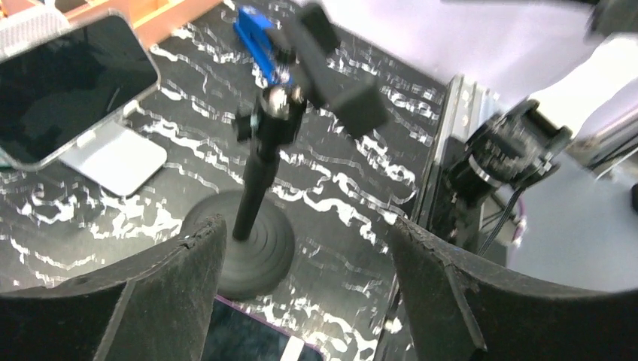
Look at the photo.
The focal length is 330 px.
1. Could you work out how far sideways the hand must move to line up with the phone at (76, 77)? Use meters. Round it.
left 0.19 m
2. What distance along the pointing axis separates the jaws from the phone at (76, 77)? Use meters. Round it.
0.15 m
